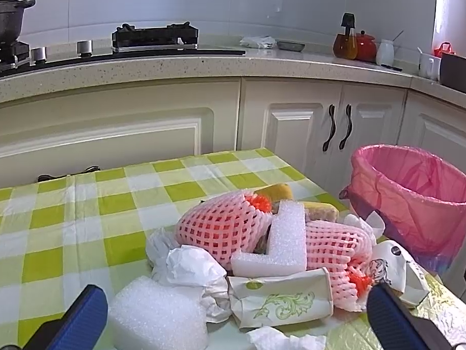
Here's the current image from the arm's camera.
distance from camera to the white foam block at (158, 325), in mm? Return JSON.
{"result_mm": 211}

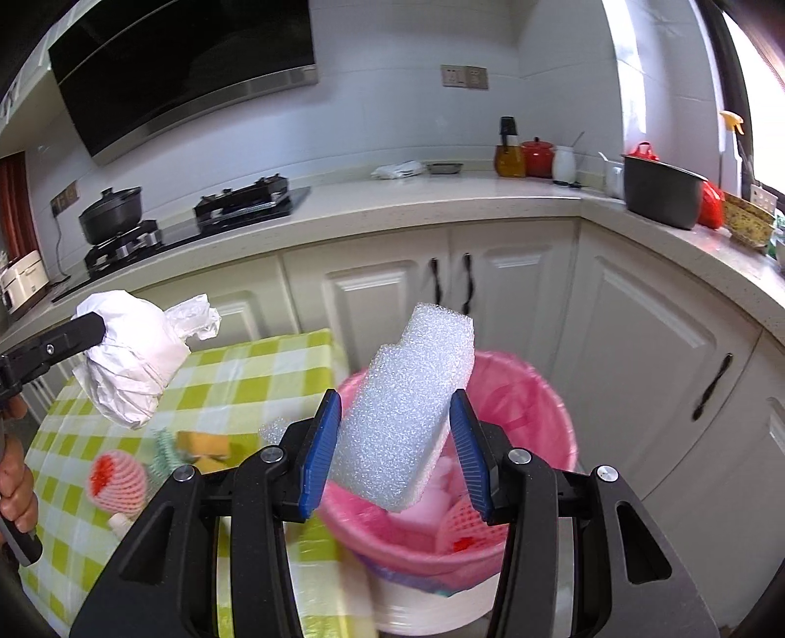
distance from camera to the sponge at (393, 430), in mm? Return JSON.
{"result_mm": 102}

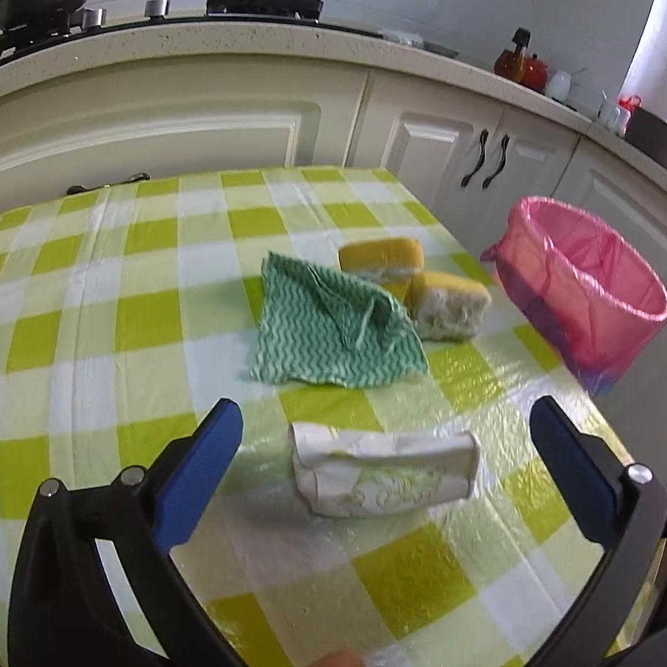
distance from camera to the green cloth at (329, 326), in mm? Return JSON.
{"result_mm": 263}

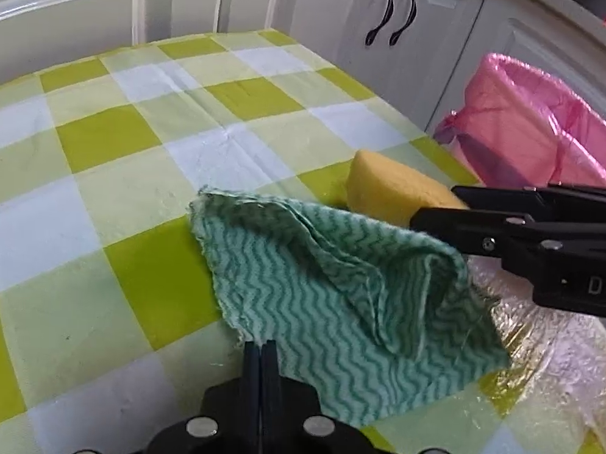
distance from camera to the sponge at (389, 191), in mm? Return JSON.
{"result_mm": 156}

